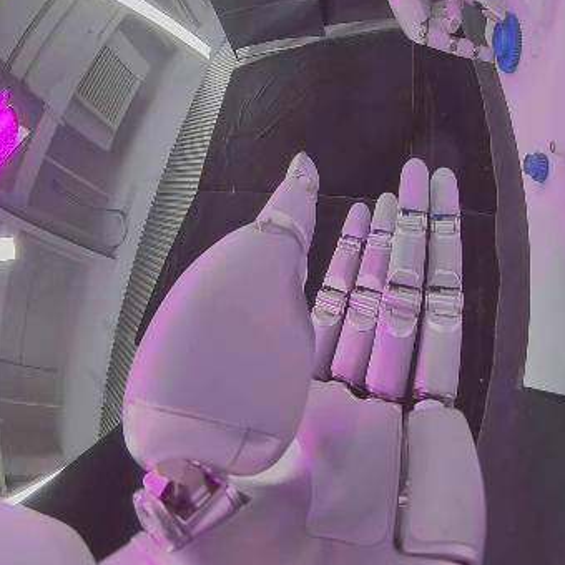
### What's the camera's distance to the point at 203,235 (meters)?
1.051 meters

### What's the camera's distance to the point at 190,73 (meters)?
1.652 meters

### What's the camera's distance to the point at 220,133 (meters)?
1.168 meters

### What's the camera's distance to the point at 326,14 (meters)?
0.919 meters

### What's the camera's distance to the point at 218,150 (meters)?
1.141 meters

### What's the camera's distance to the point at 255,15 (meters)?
0.928 meters

